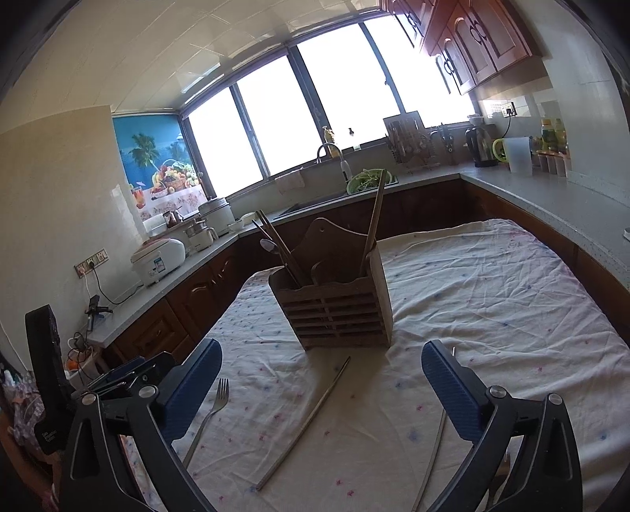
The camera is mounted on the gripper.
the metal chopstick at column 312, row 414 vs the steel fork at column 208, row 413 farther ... the steel fork
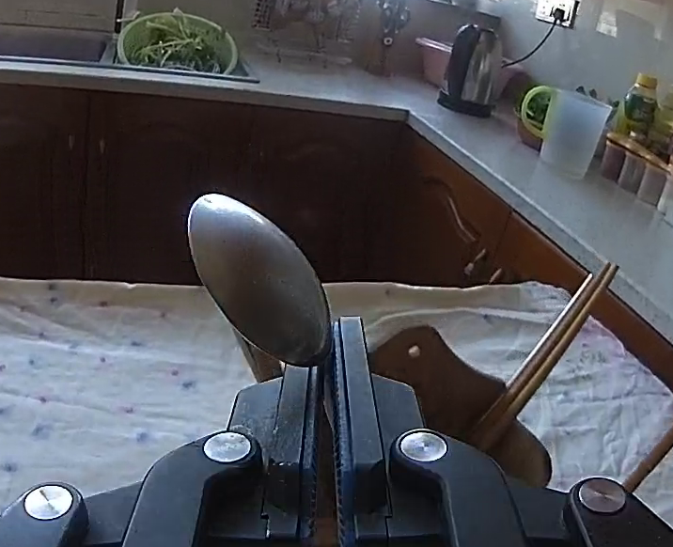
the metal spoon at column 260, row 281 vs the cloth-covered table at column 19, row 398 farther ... the cloth-covered table
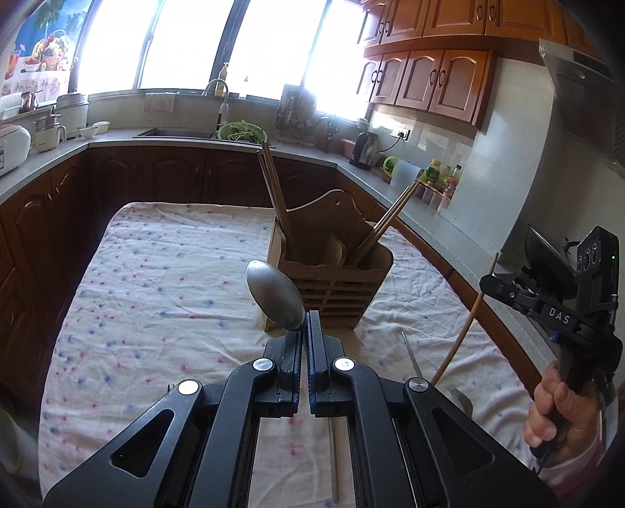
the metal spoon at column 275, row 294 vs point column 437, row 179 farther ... point column 437, row 179
